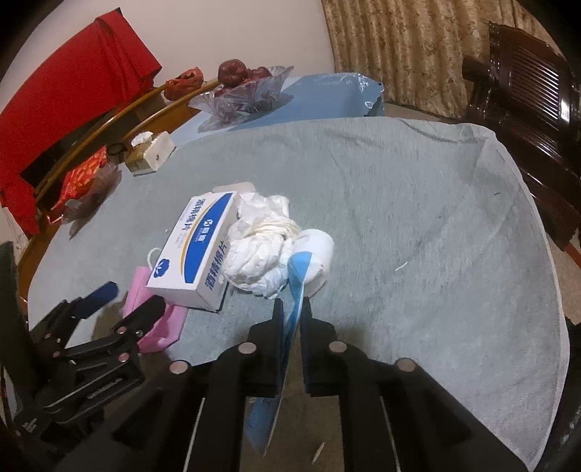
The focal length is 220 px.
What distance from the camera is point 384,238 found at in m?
0.159

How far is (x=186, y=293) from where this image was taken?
0.137m

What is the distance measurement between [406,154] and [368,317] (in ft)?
0.599

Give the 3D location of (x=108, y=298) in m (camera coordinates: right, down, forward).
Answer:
(-0.185, 0.052, 0.166)

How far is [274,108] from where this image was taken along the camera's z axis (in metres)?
0.447

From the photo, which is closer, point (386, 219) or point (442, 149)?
point (386, 219)

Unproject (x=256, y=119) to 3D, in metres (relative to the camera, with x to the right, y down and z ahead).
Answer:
(-0.073, -0.274, 0.419)

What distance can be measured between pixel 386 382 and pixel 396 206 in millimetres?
150

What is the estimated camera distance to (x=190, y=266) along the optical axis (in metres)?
0.143

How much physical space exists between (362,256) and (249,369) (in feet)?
0.375

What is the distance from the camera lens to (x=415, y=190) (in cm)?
17.8

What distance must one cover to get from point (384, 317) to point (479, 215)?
0.426ft

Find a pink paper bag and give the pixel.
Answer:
(162, 322)

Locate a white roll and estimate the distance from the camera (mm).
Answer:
(320, 247), 138 mm

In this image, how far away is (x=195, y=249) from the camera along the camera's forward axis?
0.495 ft

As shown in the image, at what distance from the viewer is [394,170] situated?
0.198 metres

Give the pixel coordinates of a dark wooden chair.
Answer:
(527, 84)

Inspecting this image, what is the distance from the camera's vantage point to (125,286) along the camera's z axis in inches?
8.09

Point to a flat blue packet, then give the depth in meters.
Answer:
(294, 291), 0.130 meters

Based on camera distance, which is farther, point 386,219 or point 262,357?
point 386,219

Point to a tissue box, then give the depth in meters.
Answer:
(149, 153), 0.374 meters

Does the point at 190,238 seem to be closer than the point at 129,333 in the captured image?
No
